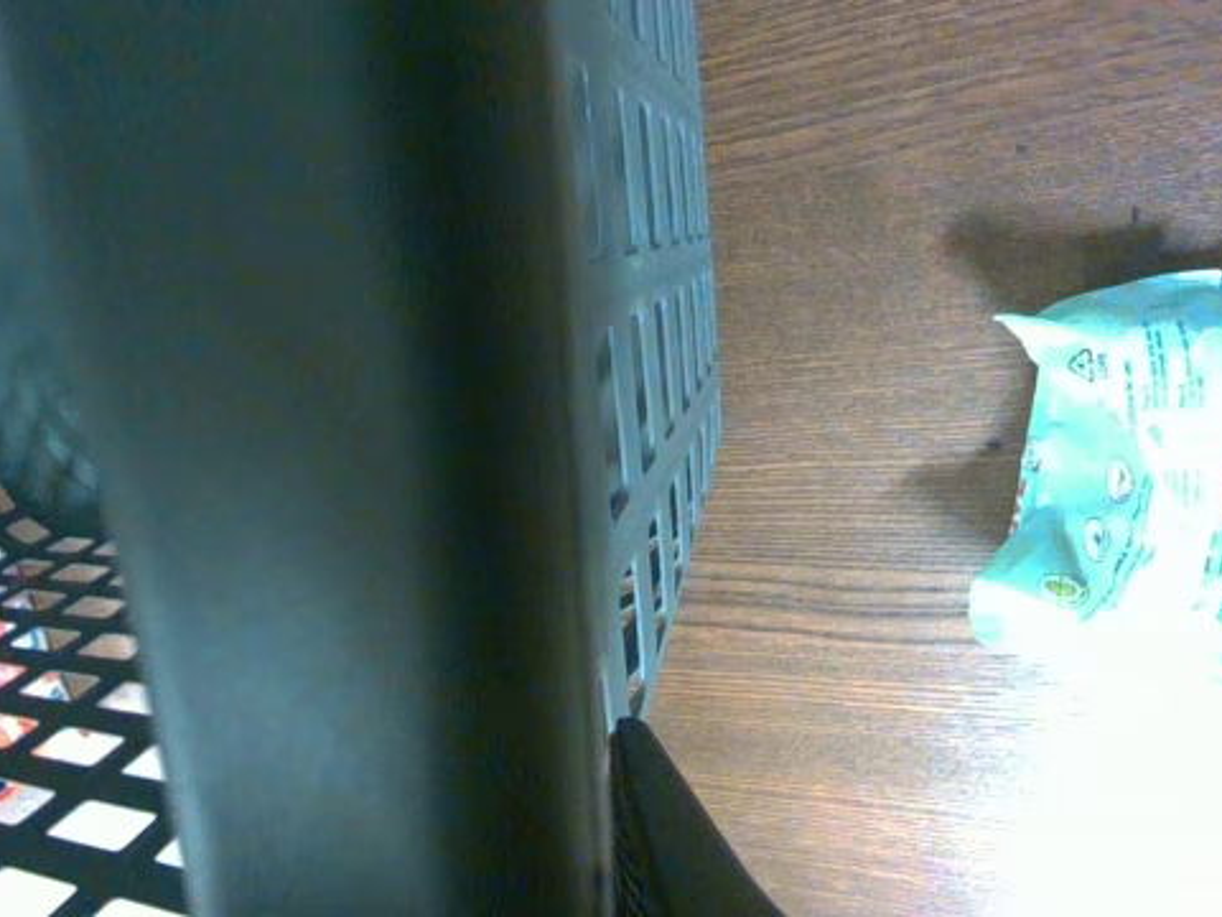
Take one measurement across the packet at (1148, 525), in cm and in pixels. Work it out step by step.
True span ≈ 10.9 cm
Edges: (1134, 664), (1174, 274)
Span in pixels = √((1174 - 1134)² + (664 - 274)²) = 392 px
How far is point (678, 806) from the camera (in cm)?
7.2
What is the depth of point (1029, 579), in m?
0.244
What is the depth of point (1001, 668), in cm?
28.6
